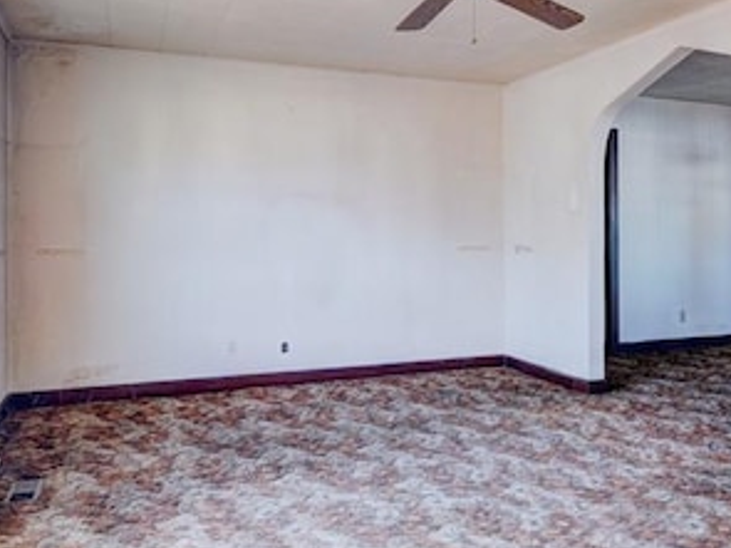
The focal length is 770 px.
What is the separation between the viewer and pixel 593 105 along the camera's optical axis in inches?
223

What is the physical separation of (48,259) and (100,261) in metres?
0.34

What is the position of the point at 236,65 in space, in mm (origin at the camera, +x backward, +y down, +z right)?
(-6194, -1667, -998)

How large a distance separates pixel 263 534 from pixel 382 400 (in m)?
2.48

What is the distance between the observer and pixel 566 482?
379 centimetres

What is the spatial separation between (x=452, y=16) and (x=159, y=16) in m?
1.88

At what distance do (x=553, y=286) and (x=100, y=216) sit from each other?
3566 mm

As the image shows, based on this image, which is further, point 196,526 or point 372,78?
point 372,78

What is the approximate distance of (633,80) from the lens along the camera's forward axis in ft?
17.1

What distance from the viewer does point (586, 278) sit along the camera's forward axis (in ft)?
19.1

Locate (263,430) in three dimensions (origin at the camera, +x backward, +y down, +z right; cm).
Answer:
(-500, 97, -61)

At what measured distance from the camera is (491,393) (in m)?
5.88

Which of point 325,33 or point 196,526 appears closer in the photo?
point 196,526

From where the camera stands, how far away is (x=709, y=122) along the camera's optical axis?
7.70m

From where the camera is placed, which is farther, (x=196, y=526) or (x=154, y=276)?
(x=154, y=276)

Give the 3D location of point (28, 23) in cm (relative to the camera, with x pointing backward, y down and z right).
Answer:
(-529, -167, -219)

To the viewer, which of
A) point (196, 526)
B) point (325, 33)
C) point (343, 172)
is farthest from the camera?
point (343, 172)

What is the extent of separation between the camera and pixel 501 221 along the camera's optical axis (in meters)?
7.00

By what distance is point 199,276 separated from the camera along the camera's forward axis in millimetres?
6188

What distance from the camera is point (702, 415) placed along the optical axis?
4988 millimetres

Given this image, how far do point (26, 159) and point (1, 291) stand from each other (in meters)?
1.00

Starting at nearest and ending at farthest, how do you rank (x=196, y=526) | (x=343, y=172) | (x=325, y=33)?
(x=196, y=526) < (x=325, y=33) < (x=343, y=172)

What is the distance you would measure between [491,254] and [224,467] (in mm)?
3527
